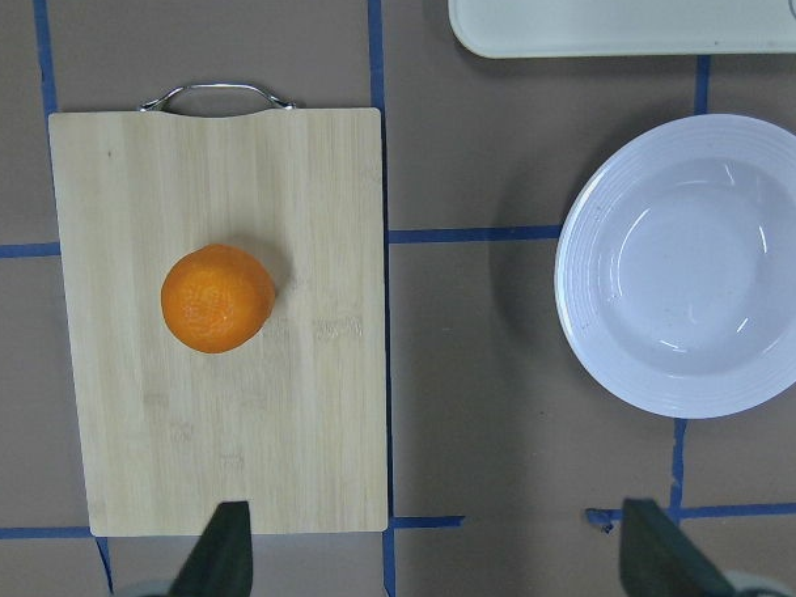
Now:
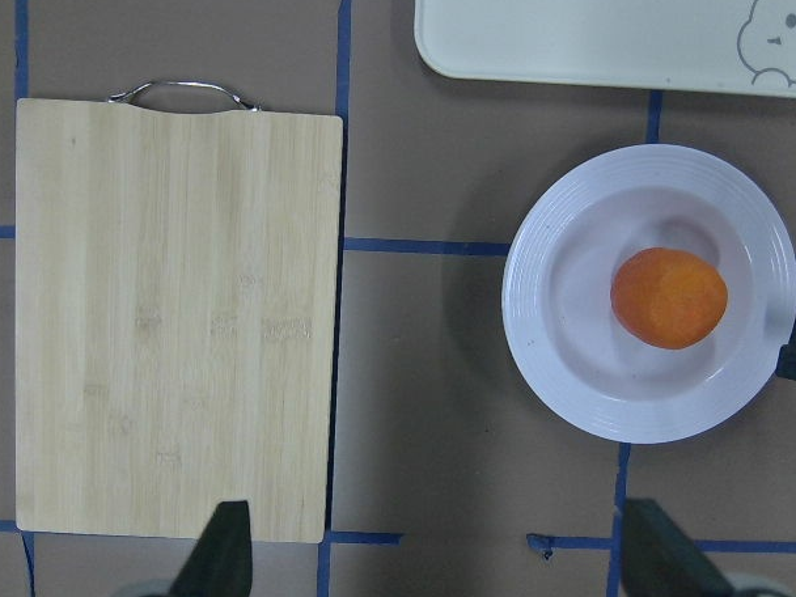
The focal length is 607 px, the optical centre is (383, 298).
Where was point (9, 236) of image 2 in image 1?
[54, 253]
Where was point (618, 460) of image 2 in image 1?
[674, 434]
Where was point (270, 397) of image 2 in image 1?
[326, 395]
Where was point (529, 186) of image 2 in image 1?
[575, 165]
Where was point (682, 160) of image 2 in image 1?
[736, 129]
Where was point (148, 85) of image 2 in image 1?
[179, 90]
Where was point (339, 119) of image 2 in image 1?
[376, 111]
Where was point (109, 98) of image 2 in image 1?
[141, 107]
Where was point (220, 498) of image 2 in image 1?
[284, 494]
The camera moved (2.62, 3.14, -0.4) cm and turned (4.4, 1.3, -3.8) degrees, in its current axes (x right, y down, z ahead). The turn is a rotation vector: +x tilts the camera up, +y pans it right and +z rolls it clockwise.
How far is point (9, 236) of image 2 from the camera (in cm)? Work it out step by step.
Same point in image 1: (54, 253)
Lens distortion: small
Without the rotation = (54, 253) rotated by (-4.4, -1.3, 3.8) degrees = (40, 277)
Shift in y = 277 - 236 = 41 px
Pixels from centre = 277 - 298 = -21 px
Depth = (focal length * move down - pixels from centre * move ahead) / shift = (607 * 3.14 - (-21) * (-0.4)) / 41 = (1905.98 - 8.4) / 41 = 1897.58 / 41 = 46.3 cm
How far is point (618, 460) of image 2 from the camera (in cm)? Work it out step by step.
Same point in image 1: (674, 434)
Lens distortion: small
Without the rotation = (674, 434) rotated by (-4.4, -1.3, 3.8) degrees = (652, 501)
Shift in y = 501 - 460 = 41 px
Pixels from centre = 501 - 298 = 203 px
Depth = (focal length * move down - pixels from centre * move ahead) / shift = (607 * 3.14 - 203 * (-0.4)) / 41 = (1905.98 - (-81.2)) / 41 = 1987.18 / 41 = 48.5 cm
